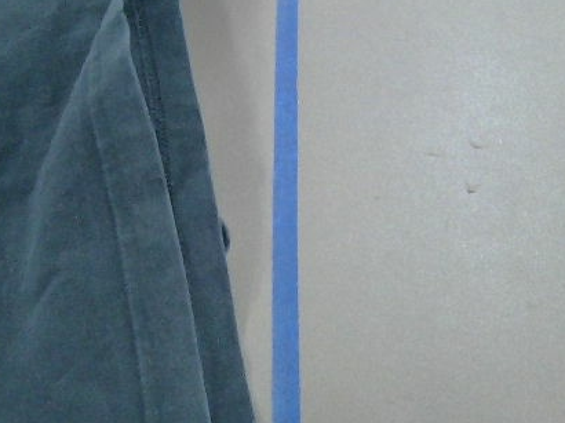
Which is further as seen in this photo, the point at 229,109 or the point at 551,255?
the point at 229,109

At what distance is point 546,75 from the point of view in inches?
11.23

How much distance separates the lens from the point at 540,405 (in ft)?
0.726

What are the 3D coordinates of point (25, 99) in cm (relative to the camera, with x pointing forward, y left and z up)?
(27.8, 11.3, 4.9)

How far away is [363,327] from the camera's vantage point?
0.236m

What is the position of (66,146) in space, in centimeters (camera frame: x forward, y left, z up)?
(25.7, 8.8, 2.6)

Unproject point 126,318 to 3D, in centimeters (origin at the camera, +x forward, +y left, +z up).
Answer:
(23.3, 5.8, -4.0)

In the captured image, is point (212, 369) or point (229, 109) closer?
point (212, 369)

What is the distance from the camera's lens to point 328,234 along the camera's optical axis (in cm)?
25.3

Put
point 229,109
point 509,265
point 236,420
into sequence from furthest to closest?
point 229,109
point 509,265
point 236,420

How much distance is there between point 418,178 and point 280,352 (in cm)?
9.1

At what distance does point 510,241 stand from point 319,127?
3.56 inches

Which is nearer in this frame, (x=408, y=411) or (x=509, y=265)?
(x=408, y=411)

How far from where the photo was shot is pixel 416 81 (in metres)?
0.285

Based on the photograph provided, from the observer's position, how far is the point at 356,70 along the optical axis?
28.9 centimetres

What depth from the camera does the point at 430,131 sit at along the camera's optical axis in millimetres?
274

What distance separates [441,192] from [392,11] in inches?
3.77

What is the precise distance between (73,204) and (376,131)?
12.9 centimetres

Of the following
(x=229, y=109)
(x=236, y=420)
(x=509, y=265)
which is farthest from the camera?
(x=229, y=109)

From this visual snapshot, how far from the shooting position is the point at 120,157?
0.832ft

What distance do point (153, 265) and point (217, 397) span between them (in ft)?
0.180

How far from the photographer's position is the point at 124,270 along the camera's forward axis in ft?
0.784

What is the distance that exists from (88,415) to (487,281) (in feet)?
0.505
